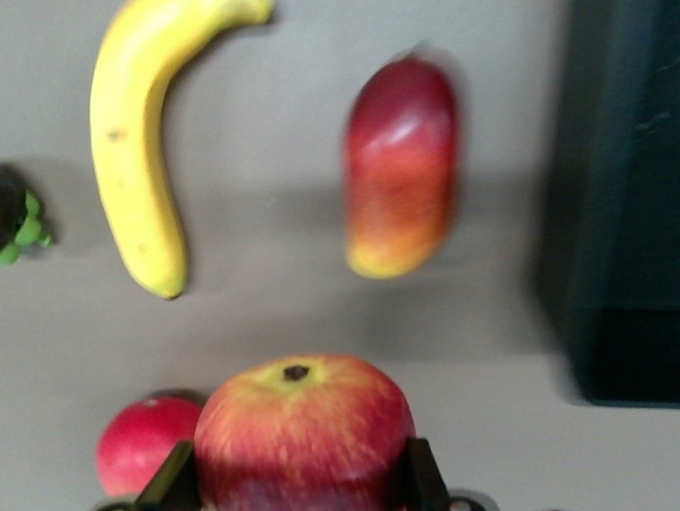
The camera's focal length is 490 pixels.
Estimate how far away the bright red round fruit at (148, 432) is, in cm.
31.7
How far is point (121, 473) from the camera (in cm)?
31.6
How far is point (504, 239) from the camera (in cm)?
30.6
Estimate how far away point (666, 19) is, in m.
0.26
